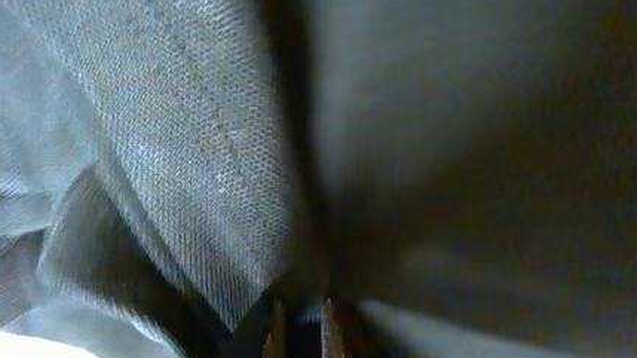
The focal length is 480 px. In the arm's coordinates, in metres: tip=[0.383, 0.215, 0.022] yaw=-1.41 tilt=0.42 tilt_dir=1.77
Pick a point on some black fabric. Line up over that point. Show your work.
Black fabric: at (406, 92)
Going straight down, the gripper lands at: (315, 297)
Gap right in the image ≈ 0.011 m
Gap up in the image ≈ 0.042 m
Image right, in the arm's axes = (cos(yaw), sin(yaw)) = (cos(-1.41), sin(-1.41)) = (0.160, -0.987)
Image up, in the arm's axes = (-sin(yaw), cos(yaw)) = (0.987, 0.160)
Move = gap right × image right + gap up × image up = 0.011 × (0.160, -0.987) + 0.042 × (0.987, 0.160) = (0.043, -0.004) m
New position = tip + move = (0.383, 0.215) + (0.043, -0.004) = (0.426, 0.211) m
Distance to move = √(0.043² + (-0.004)²) = 0.043 m
Lined up to begin with (within 0.02 m)? 0.043 ≥ 0.02, so no
